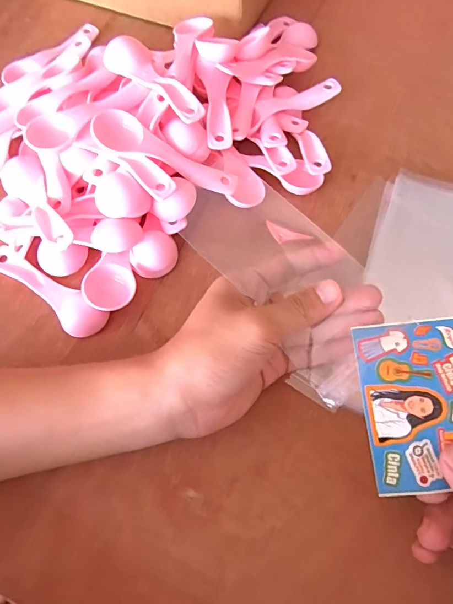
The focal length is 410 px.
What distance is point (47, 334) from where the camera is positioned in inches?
11.82

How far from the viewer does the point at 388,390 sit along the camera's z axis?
224 mm

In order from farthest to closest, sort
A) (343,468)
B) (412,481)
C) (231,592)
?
(343,468), (231,592), (412,481)

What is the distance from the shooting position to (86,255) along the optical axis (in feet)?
1.027

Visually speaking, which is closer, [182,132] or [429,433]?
[429,433]

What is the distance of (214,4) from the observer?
0.390m

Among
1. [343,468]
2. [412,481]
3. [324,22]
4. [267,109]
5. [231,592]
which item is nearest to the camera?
[412,481]

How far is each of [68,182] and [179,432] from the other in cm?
21.2

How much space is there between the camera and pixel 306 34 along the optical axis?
41.7 centimetres

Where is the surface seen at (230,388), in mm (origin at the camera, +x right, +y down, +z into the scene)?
(2, 46, 219)

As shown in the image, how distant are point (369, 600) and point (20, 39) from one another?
58.1 centimetres

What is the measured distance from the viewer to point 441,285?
0.302m

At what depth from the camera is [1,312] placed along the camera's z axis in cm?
31.0

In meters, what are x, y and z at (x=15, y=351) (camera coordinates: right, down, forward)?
(-0.153, 0.036, 0.296)

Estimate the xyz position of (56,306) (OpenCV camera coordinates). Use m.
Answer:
(-0.127, 0.003, 0.305)

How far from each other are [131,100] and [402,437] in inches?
12.03

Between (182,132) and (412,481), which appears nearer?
(412,481)

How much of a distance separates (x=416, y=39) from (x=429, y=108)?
0.097 metres

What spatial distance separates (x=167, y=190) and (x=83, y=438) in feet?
0.568

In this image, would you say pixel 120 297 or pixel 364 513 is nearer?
pixel 364 513

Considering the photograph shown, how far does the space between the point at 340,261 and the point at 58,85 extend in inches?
11.06

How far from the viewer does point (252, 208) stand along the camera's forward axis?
328mm

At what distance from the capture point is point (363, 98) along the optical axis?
0.392 metres
